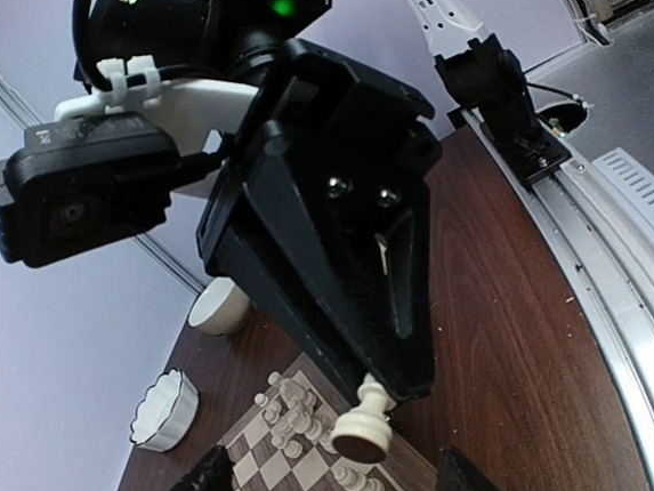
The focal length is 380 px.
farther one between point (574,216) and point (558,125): Point (558,125).
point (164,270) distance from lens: 89.2 cm.
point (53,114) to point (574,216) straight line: 100.3 cm.
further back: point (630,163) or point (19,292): Point (19,292).
